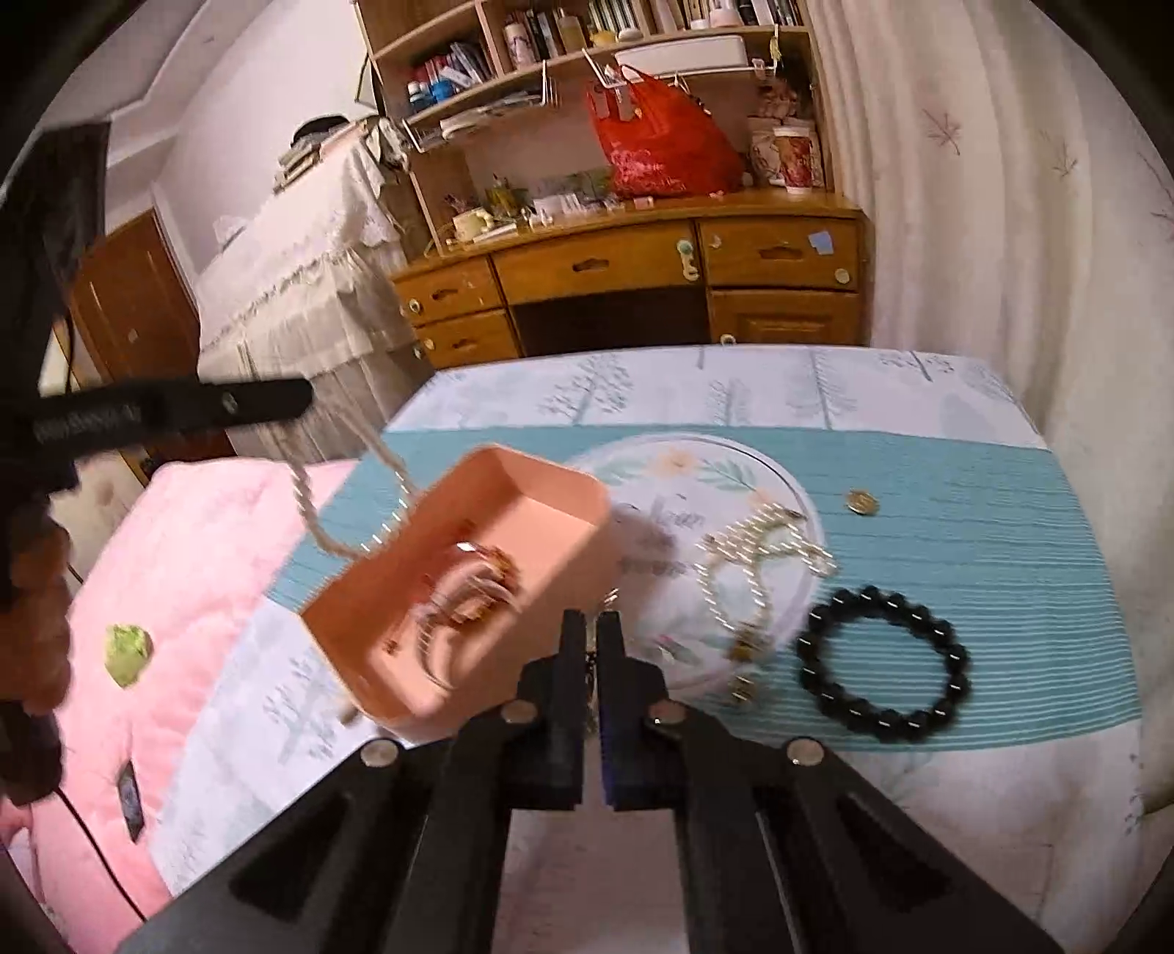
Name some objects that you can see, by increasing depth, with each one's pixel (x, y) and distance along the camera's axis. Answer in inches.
- black bead bracelet: [857, 714]; 6.1 in
- gold coin: [861, 502]; 9.5 in
- red plastic bag: [671, 146]; 29.1 in
- wooden desk: [766, 266]; 30.2 in

